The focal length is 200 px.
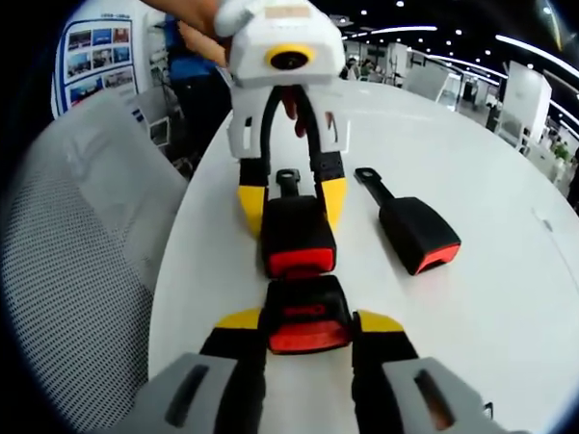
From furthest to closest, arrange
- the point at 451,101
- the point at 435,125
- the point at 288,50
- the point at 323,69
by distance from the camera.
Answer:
the point at 451,101
the point at 435,125
the point at 323,69
the point at 288,50

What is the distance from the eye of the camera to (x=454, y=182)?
0.773 ft

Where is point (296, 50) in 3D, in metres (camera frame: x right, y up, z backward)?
(0.002, 0.095, -0.087)

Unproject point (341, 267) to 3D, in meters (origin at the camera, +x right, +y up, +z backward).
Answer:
(0.041, -0.040, -0.154)

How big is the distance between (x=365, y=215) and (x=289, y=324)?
5.39 inches

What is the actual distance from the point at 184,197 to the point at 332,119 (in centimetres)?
20.1

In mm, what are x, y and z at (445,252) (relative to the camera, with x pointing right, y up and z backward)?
(123, -28, -125)

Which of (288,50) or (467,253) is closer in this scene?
(288,50)

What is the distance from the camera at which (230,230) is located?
0.632 feet

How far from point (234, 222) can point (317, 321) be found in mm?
133

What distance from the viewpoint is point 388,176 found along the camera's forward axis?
245mm

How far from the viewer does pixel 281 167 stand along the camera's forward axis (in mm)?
270

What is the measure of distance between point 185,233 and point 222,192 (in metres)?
0.070

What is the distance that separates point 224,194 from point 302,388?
0.212 metres

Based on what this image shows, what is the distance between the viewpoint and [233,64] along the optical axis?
101 millimetres

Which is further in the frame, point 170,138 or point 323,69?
point 170,138

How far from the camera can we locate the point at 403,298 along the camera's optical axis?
0.128m

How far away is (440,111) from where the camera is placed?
67.4 centimetres

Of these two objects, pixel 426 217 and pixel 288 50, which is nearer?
pixel 288 50

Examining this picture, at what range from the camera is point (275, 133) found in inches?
14.61

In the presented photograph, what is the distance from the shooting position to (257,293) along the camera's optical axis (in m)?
0.144

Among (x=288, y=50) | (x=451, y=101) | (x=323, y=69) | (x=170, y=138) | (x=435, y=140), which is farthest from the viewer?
(x=451, y=101)

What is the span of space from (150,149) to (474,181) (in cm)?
50.4
